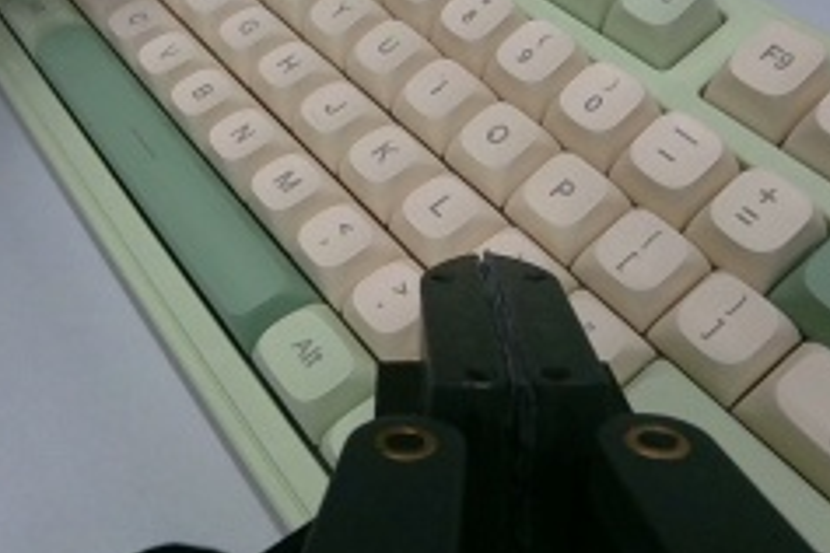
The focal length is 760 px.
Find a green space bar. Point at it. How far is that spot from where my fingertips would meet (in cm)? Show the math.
Where the fingertips would meet: pixel (475, 313), depth ≈ 11.2 cm
Green space bar: pixel (243, 274), depth ≈ 15.1 cm
Forward = object depth − fingertip depth = 15.1 − 11.2 = 3.9 cm
Right of the fingertips ≈ -4.3 cm
Down from the fingertips ≈ -0.5 cm
Total distance = √(forward² + right² + down²) = √(3.9² + (-4.3)² + (-0.5)²) = 5.8 cm
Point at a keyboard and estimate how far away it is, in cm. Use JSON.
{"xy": [362, 68], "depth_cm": 17.2}
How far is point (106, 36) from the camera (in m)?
0.20
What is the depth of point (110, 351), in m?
0.18
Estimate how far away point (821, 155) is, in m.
0.14
